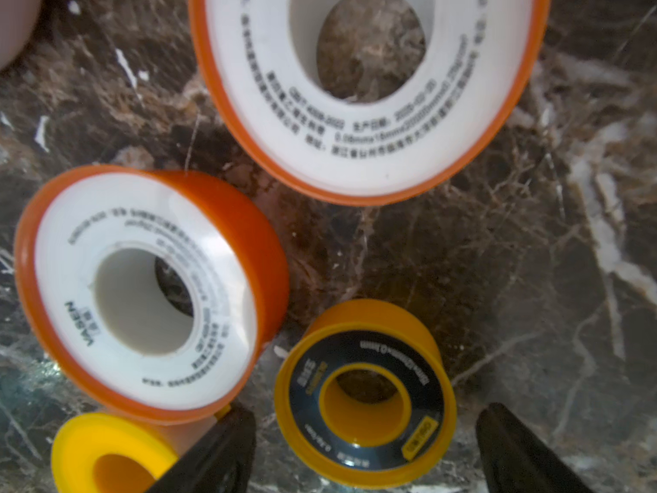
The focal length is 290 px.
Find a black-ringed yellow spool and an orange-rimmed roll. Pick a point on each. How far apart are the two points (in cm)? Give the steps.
Black-ringed yellow spool: at (372, 446), depth ≈ 9.6 cm
Orange-rimmed roll: at (161, 363), depth ≈ 8.8 cm
Difference across the image ≈ 7.0 cm
Depth difference = 9.6 − 8.8 = 0.8 cm
Total distance = √(difference across the image² + depth difference²) = √(7.0² + 0.8²) = 7.0 cm
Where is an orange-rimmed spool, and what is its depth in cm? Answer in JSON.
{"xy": [360, 175], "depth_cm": 6.8}
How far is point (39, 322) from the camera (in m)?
0.087
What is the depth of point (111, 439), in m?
0.095
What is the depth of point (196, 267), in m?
0.078
